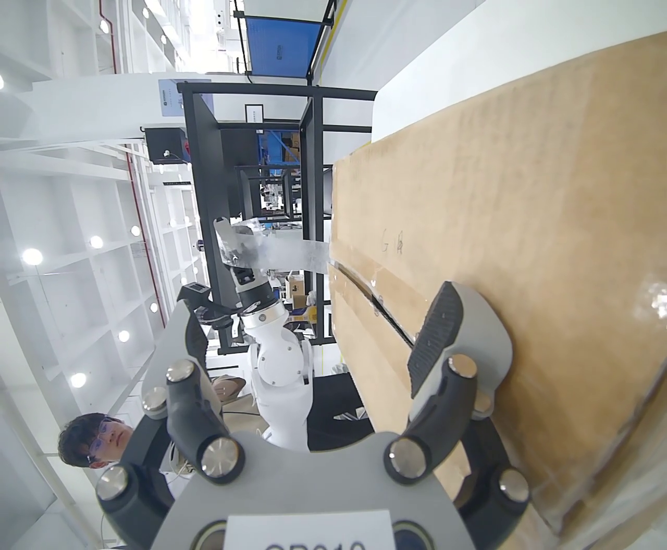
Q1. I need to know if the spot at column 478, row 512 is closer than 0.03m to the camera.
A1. no

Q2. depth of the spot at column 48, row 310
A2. 2.887m

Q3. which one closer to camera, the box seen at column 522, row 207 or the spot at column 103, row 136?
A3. the box seen at column 522, row 207

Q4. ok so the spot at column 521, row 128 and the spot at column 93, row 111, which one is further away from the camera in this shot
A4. the spot at column 93, row 111

